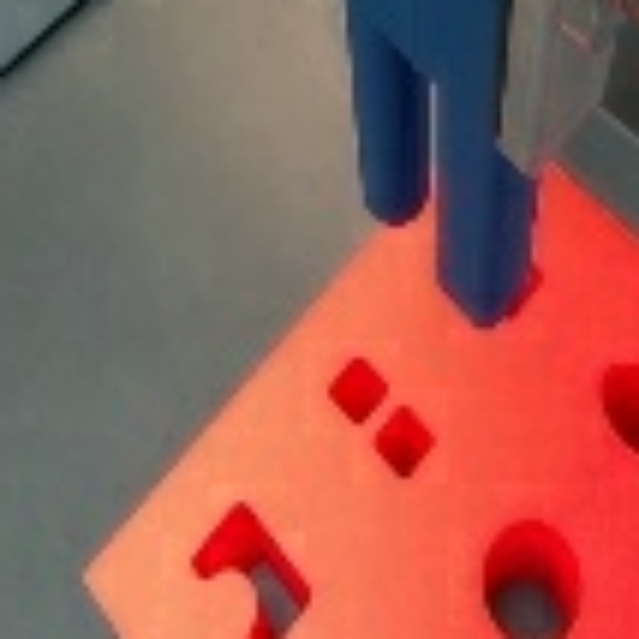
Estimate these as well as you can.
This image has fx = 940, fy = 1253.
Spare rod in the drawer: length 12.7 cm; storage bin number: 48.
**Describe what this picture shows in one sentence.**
A blue piece with two prongs stands over a red board with cut-out holes, with a grey surface beside it and part of a grey gripper at the upper right.

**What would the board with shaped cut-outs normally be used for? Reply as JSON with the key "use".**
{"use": "fitting matching pieces into its holes"}

**Taking depth into account, what's the distance between the red block at pixel (468, 480) and point (588, 606)? I need it in centimetres.**
Around 5.5 cm

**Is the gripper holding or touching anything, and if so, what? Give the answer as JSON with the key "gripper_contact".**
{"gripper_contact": "a blue two-pronged piece"}

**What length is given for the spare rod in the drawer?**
The spare rod's length is given as 12.7 cm.

